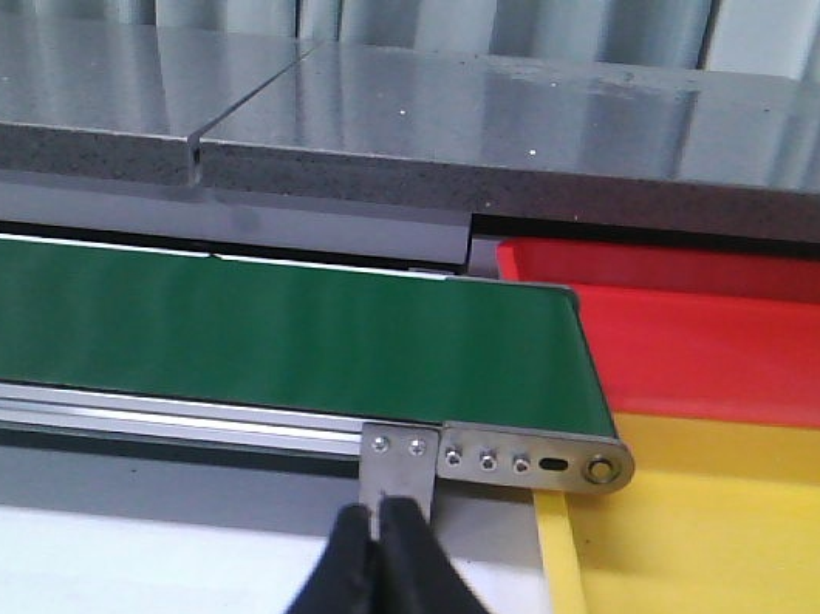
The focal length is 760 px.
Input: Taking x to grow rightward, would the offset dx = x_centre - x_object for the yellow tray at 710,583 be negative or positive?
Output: negative
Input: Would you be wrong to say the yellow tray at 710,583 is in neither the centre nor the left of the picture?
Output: no
